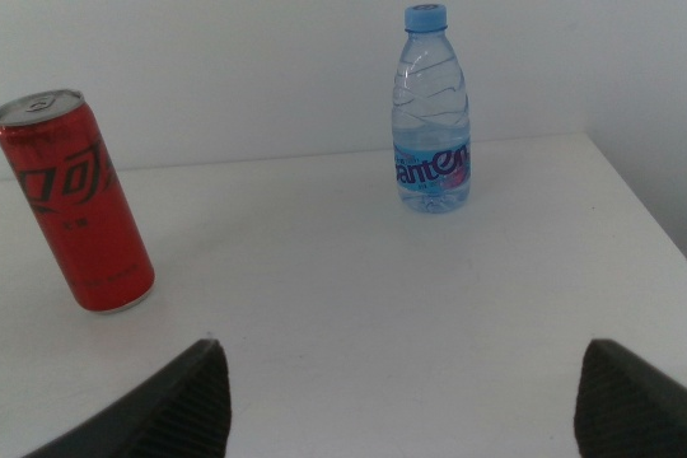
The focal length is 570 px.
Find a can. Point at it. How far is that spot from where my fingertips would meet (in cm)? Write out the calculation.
Where the fingertips would meet: at (404, 381), depth ~ 11.9 cm
Can: at (79, 202), depth ~ 36.7 cm
Forward = object depth - fingertip depth = 36.7 - 11.9 = 24.8 cm
Right of the fingertips ~ -19.2 cm
Down from the fingertips ~ -4.8 cm
Total distance = sqrt(forward**2 + right**2 + down**2) = sqrt(24.8**2 + (-19.2)**2 + (-4.8)**2) = 31.7 cm
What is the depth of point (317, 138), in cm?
63.0
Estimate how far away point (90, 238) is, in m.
0.382
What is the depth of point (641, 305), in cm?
37.1
